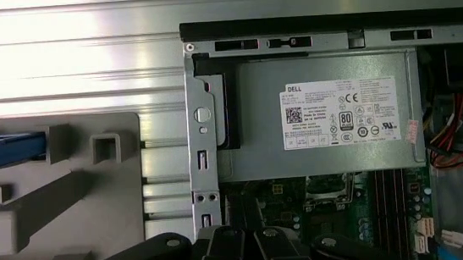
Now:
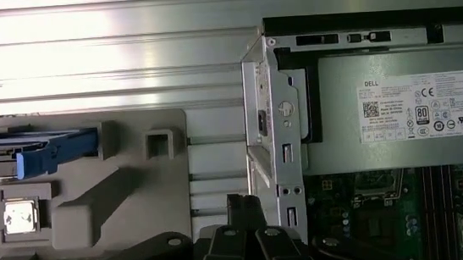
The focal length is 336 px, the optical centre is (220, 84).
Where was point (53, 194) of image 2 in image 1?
[5, 198]
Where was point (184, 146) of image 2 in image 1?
[137, 149]
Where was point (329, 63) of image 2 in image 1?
[251, 68]
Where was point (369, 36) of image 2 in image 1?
[289, 42]
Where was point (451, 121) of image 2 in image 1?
[375, 127]
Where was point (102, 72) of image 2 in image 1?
[56, 75]
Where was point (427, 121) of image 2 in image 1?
[351, 127]
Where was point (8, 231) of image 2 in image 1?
out of view
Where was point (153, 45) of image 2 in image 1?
[107, 48]
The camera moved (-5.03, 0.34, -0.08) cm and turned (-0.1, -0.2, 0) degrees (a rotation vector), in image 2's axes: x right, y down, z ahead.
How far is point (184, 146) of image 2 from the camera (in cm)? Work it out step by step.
In image 1: (137, 149)
Lens distortion: small
Without the rotation = (137, 149) rotated by (0.1, 0.2, 0) degrees = (138, 148)
Disparity in x = 138 - 184 = -46 px
Pixels from centre = 138 - 220 = -82 px
Depth = (focal length * move right - pixels from centre * move ahead) / disparity = (336 * (-5.03) - (-82) * (-0.08)) / (-46) = (-1690.08 - 6.56) / (-46) = -1696.64 / (-46) = 36.9 cm
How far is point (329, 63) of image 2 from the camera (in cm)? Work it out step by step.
In image 1: (251, 68)
Lens distortion: small
Without the rotation = (251, 68) rotated by (0.1, 0.2, 0) degrees = (252, 67)
Disparity in x = 252 - 329 = -77 px
Pixels from centre = 252 - 220 = 32 px
Depth = (focal length * move right - pixels from centre * move ahead) / disparity = (336 * (-5.03) - 32 * (-0.08)) / (-77) = (-1690.08 - (-2.56)) / (-77) = -1687.52 / (-77) = 21.9 cm
